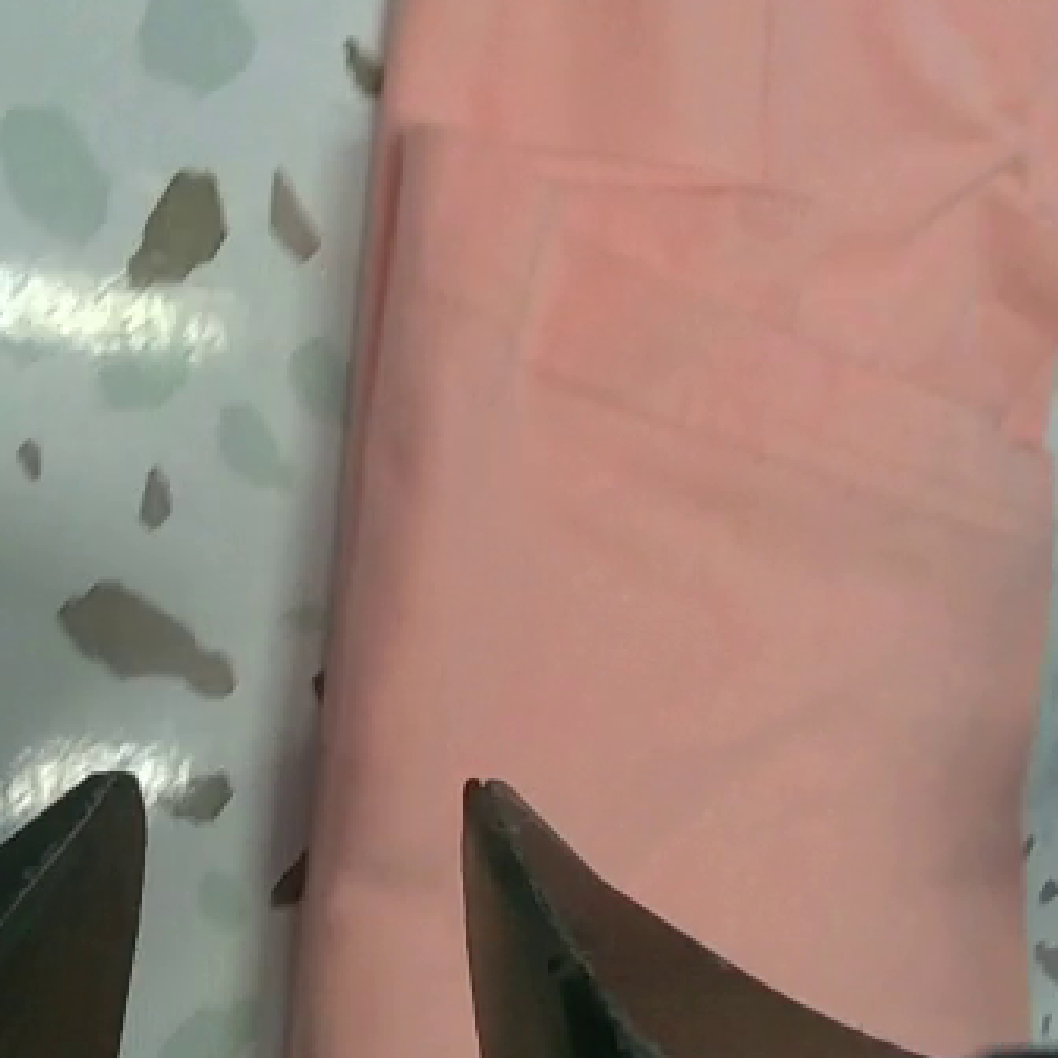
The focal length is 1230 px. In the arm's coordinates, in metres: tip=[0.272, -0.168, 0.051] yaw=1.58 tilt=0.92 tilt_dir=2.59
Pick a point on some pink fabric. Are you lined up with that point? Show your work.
Pink fabric: at (757, 108)
Going straight down, the gripper lands at: (141, 738)
Offset right in the image ≈ 0.133 m
Offset up in the image ≈ 0.114 m
Image right, in the arm's axes = (cos(yaw), sin(yaw)) = (cos(1.58), sin(1.58)) = (-0.009, 1.000)
Image up, in the arm's axes = (-sin(yaw), cos(yaw)) = (-1.000, -0.009)
Move = offset right * image right + offset up * image up = 0.133 * (-0.009, 1.000) + 0.114 * (-1.000, -0.009) = (-0.115, 0.132) m
New position = tip + move = (0.272, -0.168) + (-0.115, 0.132) = (0.157, -0.036) m
Length of the move = sqrt((-0.115)^2 + 0.132^2) = 0.175 m
Lined up (within 0.02 m)? 0.175 >= 0.02, so no
